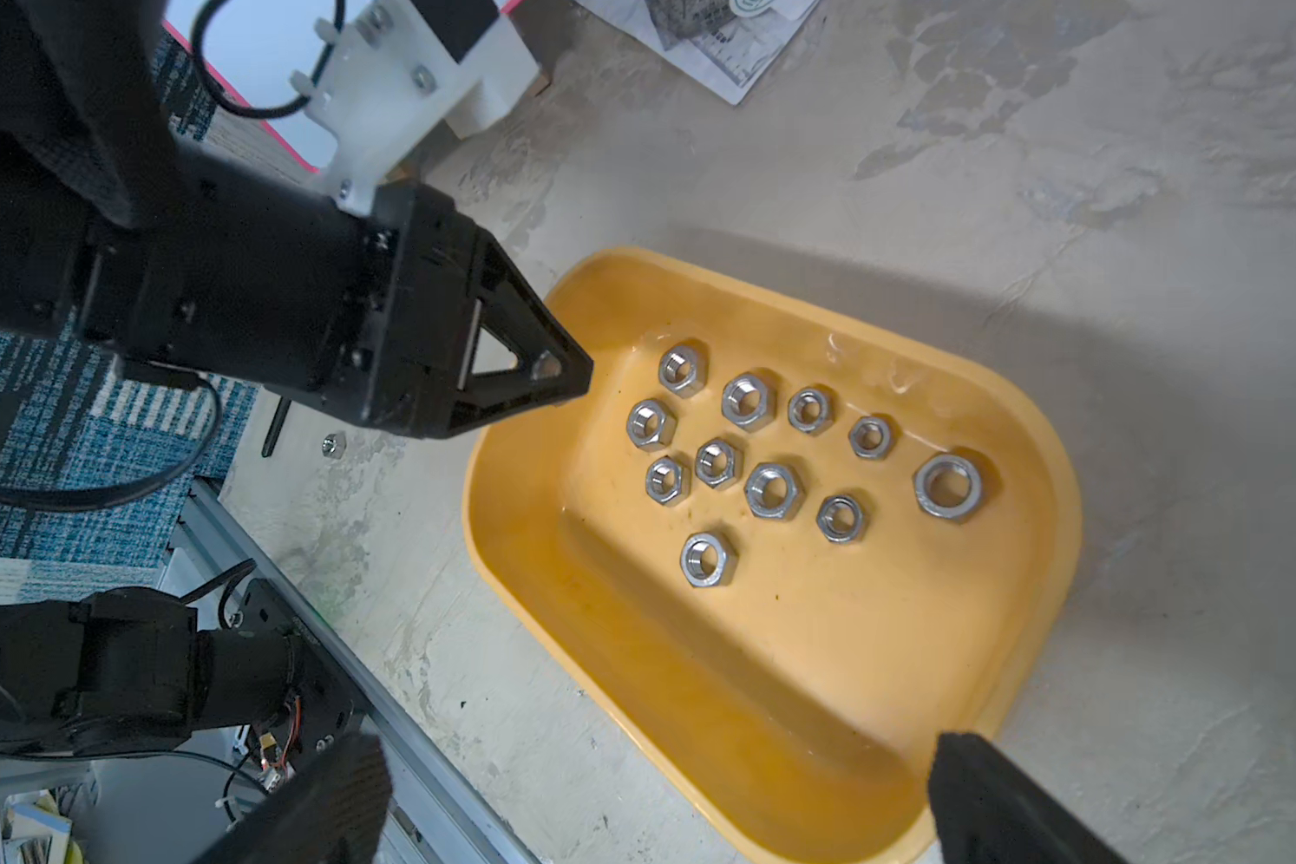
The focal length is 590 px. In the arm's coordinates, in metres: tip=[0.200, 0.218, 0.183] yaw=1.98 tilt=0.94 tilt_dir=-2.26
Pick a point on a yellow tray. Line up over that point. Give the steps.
Yellow tray: at (785, 684)
Going straight down, the gripper lands at: (889, 711)
Gap right in the picture ≈ -0.042 m
Gap up in the picture ≈ 0.008 m
Picture right, in the arm's axes = (cos(yaw), sin(yaw)) = (cos(1.98), sin(1.98)) = (-0.398, 0.917)
Picture up, in the arm's axes = (-sin(yaw), cos(yaw)) = (-0.917, -0.398)
Move = gap right × picture right + gap up × picture up = -0.042 × (-0.398, 0.917) + 0.008 × (-0.917, -0.398) = (0.009, -0.042) m
Goal = tip + move = (0.200, 0.218) + (0.009, -0.042) = (0.209, 0.176) m
Length of the move = √(0.009² + (-0.042)²) = 0.043 m
Lined up already (within 0.02 m)? 0.043 ≥ 0.02, so no
